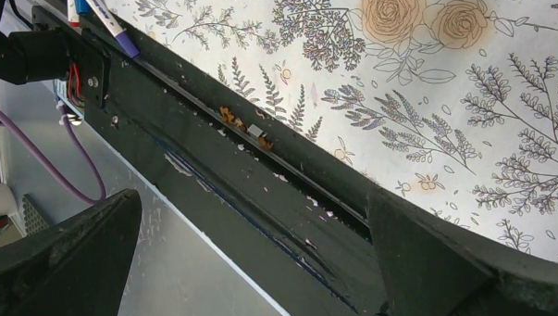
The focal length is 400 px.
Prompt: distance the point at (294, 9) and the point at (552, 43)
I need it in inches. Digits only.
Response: 6.3

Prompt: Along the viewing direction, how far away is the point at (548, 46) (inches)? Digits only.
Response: 8.0

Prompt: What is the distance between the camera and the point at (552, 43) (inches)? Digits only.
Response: 8.0

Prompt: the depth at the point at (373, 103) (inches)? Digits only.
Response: 10.6

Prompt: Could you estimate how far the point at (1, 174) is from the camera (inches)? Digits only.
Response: 34.8

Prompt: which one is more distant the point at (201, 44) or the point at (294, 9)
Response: point at (201, 44)

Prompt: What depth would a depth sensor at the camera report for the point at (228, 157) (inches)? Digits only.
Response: 14.7

